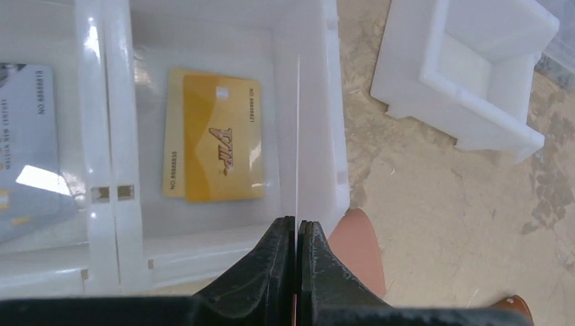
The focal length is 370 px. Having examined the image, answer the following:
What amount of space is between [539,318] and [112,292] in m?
0.456

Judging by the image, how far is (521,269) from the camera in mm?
391

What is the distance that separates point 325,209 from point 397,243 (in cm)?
13.6

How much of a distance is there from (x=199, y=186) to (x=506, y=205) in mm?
330

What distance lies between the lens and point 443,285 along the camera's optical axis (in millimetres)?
342

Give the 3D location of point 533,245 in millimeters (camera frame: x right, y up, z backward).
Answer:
(288, -96, -401)

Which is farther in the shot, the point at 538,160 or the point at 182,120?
the point at 538,160

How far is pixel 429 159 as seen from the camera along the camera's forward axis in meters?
0.341

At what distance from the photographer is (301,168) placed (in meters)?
0.243

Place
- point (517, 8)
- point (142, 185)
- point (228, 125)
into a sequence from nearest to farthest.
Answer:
1. point (142, 185)
2. point (228, 125)
3. point (517, 8)

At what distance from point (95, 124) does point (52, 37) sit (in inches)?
3.89

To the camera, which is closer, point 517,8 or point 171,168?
point 171,168

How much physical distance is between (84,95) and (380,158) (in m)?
0.230

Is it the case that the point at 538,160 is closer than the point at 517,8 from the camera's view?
No

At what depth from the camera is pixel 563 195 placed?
428 mm

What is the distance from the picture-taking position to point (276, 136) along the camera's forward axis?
0.905 feet

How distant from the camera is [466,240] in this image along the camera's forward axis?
357 mm

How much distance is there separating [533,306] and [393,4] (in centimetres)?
37.1

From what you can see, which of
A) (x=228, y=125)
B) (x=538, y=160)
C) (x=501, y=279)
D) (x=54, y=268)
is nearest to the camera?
(x=54, y=268)

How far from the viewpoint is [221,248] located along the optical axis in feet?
0.706

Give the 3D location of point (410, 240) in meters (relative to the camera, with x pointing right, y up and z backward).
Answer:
(0.114, -0.072, -0.328)

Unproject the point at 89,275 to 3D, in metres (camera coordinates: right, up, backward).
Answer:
(-0.097, -0.055, -0.186)

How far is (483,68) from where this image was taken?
36.9cm
